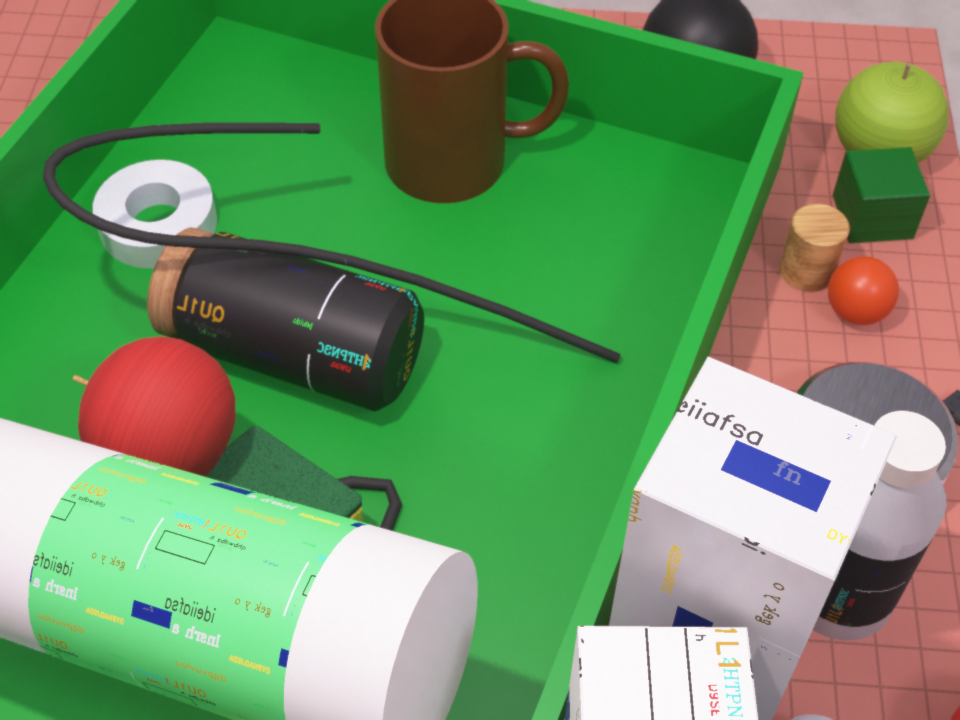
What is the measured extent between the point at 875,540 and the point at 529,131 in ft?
1.153

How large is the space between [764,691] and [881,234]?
14.73 inches

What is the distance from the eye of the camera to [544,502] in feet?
2.322

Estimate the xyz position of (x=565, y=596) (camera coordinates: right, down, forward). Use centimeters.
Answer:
(4.2, 11.6, 67.6)

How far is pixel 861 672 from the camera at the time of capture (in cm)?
65.6

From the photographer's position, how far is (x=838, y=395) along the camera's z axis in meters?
0.710

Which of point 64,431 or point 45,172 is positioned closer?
point 45,172

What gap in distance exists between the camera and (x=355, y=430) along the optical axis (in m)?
0.734

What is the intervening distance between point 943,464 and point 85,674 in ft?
1.408

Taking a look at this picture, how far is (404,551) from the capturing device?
1.703 ft

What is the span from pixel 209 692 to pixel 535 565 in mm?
211

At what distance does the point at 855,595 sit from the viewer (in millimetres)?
630

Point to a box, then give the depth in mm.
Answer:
(747, 518), 460 mm

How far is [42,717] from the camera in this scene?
63.7cm

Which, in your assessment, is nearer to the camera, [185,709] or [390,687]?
[390,687]

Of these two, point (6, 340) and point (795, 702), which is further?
point (6, 340)

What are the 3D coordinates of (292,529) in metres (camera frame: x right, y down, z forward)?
(-0.072, 0.065, 0.528)

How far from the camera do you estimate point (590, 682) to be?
1.570 feet
